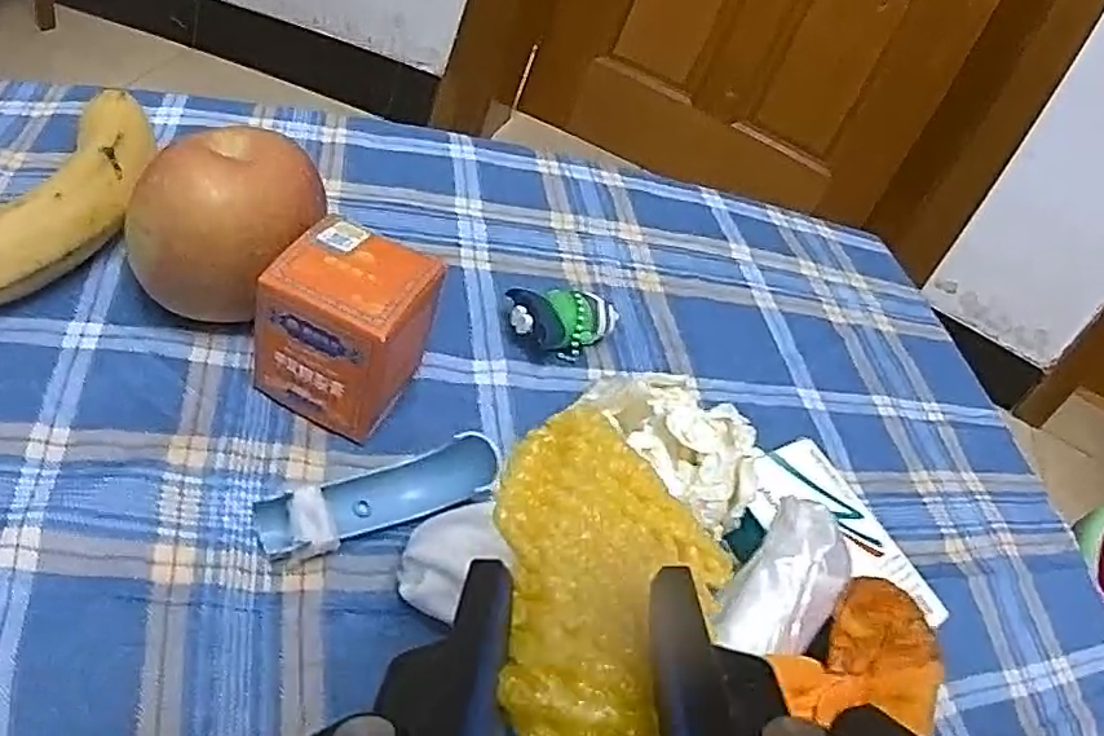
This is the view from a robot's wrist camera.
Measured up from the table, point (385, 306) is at 4.9 centimeters.
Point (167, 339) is 0.0 centimeters above the table.
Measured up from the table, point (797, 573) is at 4.3 centimeters.
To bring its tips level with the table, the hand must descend 9.0 centimeters.
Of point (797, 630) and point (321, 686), point (797, 630) is higher.
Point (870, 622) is 4.3 centimeters above the table.
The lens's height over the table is 19.9 centimeters.
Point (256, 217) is 5.1 centimeters above the table.
